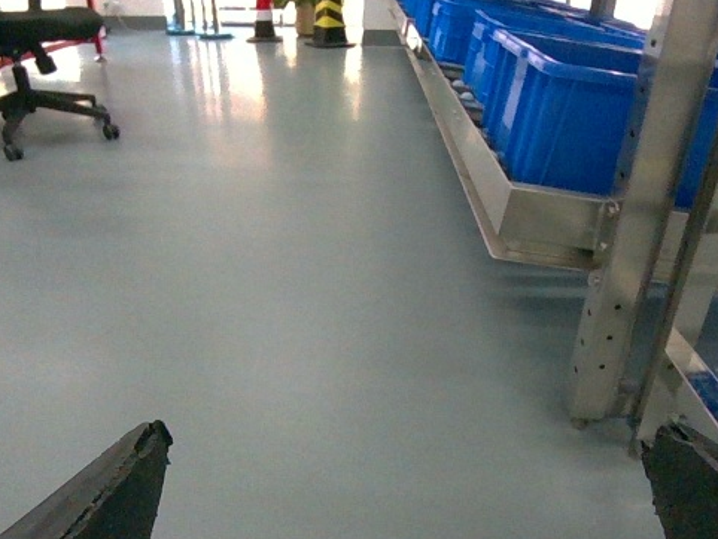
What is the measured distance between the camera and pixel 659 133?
2.286 ft

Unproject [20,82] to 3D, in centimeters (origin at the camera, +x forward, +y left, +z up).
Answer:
(228.9, 129.1, 71.2)

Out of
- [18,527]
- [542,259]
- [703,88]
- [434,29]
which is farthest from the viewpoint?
[434,29]

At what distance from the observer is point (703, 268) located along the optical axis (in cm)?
71.6

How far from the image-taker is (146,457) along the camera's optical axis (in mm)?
93

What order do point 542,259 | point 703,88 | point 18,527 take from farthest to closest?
1. point 542,259
2. point 703,88
3. point 18,527

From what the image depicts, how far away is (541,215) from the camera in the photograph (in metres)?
0.81

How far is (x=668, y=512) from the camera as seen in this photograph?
3.62 inches

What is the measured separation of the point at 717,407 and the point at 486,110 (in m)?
0.64

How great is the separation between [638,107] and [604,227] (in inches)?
6.18

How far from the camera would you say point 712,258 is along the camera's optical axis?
70.9 cm

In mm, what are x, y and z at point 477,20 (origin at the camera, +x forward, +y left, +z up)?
(1382, -266, 562)

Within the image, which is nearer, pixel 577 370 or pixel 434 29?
pixel 577 370

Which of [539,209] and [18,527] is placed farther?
[539,209]

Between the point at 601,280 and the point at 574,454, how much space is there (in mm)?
273

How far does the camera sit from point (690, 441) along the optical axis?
8.8 cm

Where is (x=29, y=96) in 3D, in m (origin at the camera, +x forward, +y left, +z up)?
(2.277, 1.251, 0.658)

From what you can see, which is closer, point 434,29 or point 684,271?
point 684,271

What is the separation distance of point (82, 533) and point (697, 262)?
2.540ft

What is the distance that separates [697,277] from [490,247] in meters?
0.26

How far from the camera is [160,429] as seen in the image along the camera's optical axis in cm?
10.1

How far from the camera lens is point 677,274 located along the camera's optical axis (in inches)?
29.18

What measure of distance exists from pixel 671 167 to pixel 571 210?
0.13m
